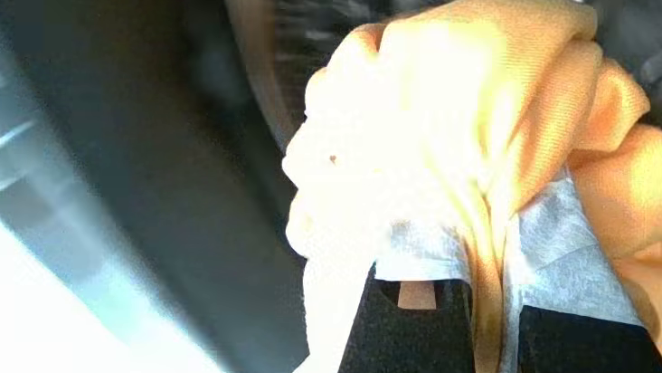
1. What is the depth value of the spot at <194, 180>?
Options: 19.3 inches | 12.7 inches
12.7 inches
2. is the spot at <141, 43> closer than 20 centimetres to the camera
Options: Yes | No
No
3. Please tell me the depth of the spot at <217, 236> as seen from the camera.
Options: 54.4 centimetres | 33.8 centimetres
33.8 centimetres
